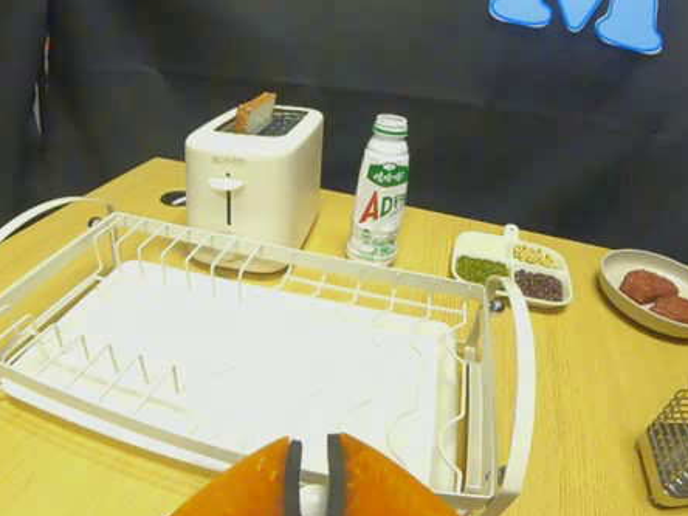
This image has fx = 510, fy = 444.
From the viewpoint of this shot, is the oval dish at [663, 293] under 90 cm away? Yes.
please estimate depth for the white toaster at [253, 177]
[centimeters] 49.5 cm.
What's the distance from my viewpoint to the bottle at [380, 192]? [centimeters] 54.3 cm.
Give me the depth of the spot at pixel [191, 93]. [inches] 35.1 in.
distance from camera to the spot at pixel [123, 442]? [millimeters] 317 mm.
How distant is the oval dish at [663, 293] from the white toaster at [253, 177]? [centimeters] 54.7 cm.
